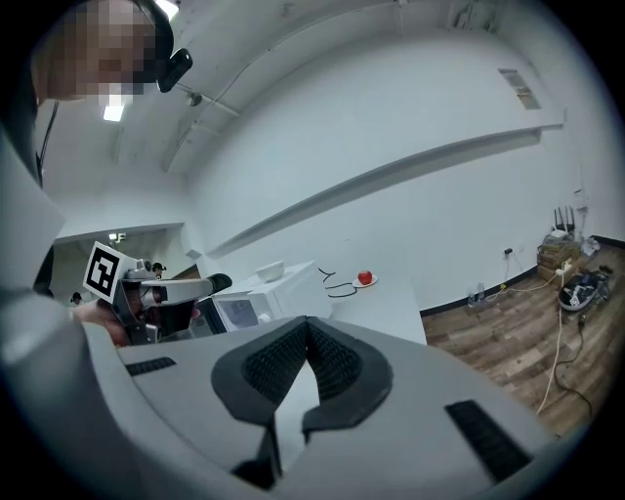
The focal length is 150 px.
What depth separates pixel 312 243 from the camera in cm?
156.2

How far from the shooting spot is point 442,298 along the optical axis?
43.65 inches

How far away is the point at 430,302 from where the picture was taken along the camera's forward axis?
3.834 ft

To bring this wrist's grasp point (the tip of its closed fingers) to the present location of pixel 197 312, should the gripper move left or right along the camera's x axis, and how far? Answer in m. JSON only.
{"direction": "left", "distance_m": 0.182}

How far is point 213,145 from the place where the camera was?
1795 mm

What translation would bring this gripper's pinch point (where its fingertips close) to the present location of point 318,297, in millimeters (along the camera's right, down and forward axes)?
(43, 143, 441)

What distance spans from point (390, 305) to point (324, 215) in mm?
1097

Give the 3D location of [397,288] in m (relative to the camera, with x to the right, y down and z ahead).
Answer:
(0.412, 0.197, 0.614)

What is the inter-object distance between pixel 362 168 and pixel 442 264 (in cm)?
111.8

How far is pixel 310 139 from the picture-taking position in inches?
48.53

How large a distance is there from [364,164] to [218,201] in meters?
1.955

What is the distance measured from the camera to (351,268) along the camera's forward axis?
143.3 cm

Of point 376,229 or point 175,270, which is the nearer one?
point 376,229

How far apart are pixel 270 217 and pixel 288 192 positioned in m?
0.341

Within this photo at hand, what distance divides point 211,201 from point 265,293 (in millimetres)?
2279

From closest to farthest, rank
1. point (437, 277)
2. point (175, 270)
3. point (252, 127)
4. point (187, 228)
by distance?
point (437, 277), point (252, 127), point (187, 228), point (175, 270)

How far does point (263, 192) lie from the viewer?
155.0cm

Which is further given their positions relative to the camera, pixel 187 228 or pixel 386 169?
pixel 187 228

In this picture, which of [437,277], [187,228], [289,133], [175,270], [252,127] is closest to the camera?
[437,277]

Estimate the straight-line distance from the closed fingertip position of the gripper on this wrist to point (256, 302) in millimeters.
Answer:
317

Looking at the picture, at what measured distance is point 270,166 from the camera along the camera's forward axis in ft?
4.787

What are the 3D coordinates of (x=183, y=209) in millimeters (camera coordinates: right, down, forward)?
(-2245, -656, 2121)

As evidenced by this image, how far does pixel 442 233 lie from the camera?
3.394 ft

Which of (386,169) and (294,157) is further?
(294,157)

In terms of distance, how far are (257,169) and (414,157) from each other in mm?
1583

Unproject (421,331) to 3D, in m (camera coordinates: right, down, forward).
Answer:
(0.314, 0.239, 0.321)

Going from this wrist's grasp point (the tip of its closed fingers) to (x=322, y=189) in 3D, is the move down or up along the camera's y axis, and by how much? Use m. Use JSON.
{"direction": "up", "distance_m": 0.561}
